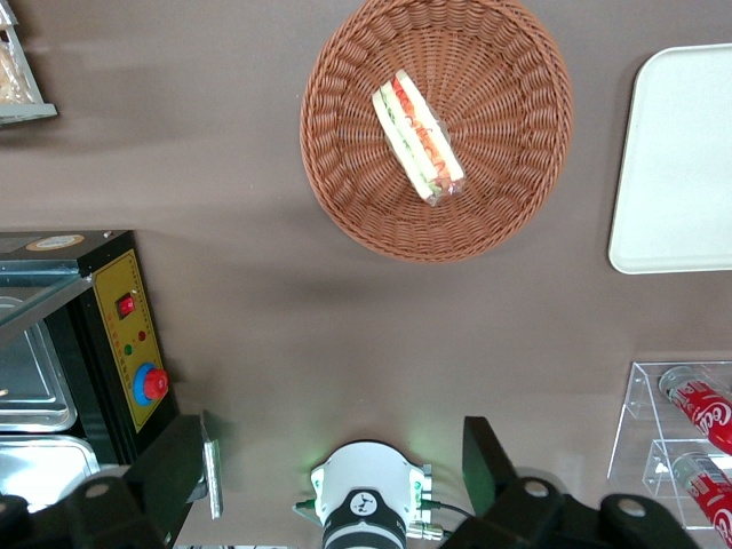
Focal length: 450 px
The TCP must translate sideways to align with the sandwich, by 6.4 centimeters to the right.
Along the gripper's pointing direction, the sandwich lies ahead of the fingertips by 30.9 centimeters.
In the wrist view, the vertical jog that puts the tool tip in line with the sandwich is 14.6 centimeters up.
The remaining forward travel before the fingers are even with the round brown wicker basket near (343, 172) is 39.7 centimeters.
In the camera picture, the jaws need to travel toward the round brown wicker basket by going up.
